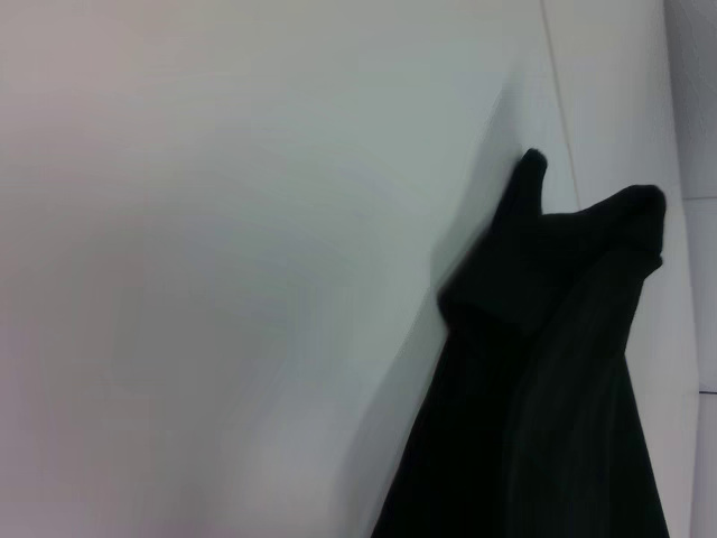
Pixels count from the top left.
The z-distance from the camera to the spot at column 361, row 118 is 199 mm.
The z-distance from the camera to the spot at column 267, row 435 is 157 mm.
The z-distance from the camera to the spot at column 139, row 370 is 126 mm.
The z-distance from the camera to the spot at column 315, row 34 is 178 mm.
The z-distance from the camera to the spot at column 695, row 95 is 910 mm.
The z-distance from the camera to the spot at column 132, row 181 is 125 mm.
